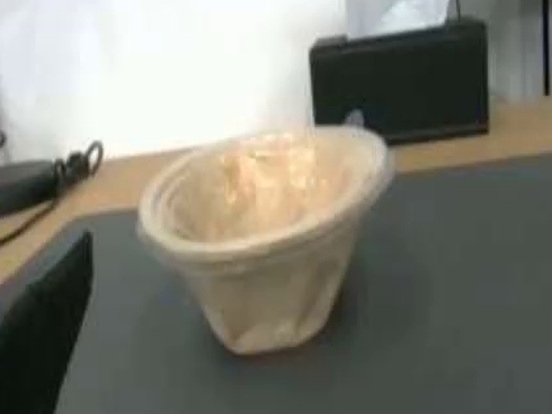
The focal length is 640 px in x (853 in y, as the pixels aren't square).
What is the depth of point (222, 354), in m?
0.382
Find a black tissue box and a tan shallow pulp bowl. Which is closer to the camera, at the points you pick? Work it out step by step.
Black tissue box: at (412, 85), depth ≈ 71.2 cm
Tan shallow pulp bowl: at (255, 278), depth ≈ 32.1 cm
Compare the depths: 32.1 < 71.2
Closer: tan shallow pulp bowl
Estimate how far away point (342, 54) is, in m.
0.713
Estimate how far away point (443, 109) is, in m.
0.714
